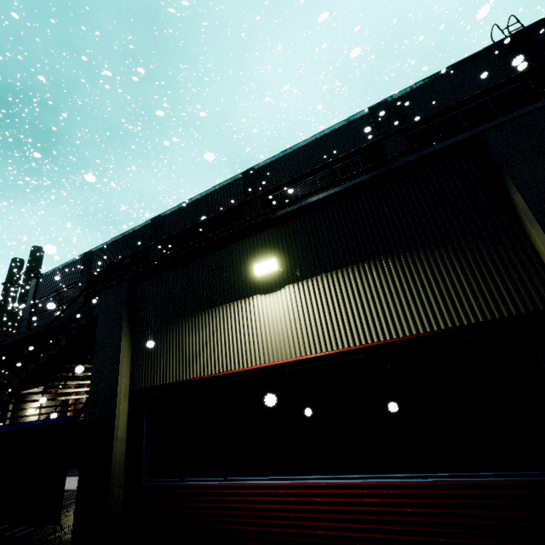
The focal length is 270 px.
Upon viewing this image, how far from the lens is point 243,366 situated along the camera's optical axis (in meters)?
4.56

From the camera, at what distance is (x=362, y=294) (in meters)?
4.03

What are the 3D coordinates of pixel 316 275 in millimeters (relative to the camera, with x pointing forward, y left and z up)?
(4457, -717, -49)

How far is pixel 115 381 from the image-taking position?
552 centimetres

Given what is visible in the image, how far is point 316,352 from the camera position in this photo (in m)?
4.09

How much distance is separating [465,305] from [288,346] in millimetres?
2467

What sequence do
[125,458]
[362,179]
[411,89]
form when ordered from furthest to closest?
[411,89]
[125,458]
[362,179]

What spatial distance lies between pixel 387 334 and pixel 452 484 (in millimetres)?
1704

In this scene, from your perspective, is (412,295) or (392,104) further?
(392,104)

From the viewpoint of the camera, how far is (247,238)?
535 cm

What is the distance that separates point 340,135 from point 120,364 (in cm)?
1493

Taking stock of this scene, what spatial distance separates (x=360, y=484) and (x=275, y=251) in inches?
140

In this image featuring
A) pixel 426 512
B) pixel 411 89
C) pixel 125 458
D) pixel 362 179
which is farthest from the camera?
pixel 411 89

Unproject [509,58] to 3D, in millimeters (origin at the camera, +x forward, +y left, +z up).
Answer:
(12039, -10478, 9462)

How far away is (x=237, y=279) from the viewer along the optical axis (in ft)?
17.0

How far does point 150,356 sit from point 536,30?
19664mm

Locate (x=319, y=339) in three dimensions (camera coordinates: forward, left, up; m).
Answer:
(4.12, -0.71, -1.01)

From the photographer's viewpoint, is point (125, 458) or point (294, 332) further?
point (125, 458)

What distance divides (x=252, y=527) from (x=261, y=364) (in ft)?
7.00

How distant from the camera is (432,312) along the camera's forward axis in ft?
11.7

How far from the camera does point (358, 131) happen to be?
14.5 metres

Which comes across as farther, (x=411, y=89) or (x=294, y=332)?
(x=411, y=89)

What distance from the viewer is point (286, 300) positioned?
180 inches
